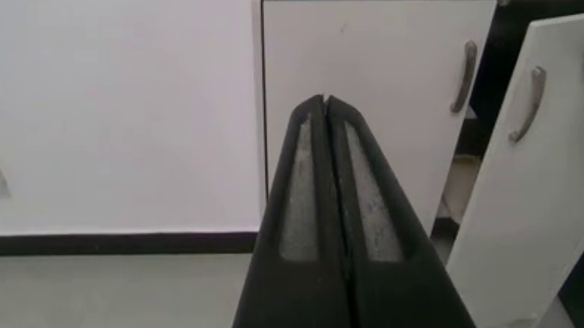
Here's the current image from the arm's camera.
distance from camera to the point at <337, 67> (centimeters):
51.0
farther one between the point at <74, 297> and the point at <73, 39>:
point at <74, 297>
viewer distance to the point at <460, 34> (centimeters):
49.8
camera-to-point at <117, 155> distance (centimeters):
94.1
viewer distance to the point at <199, 251> (centimeters):
113.0
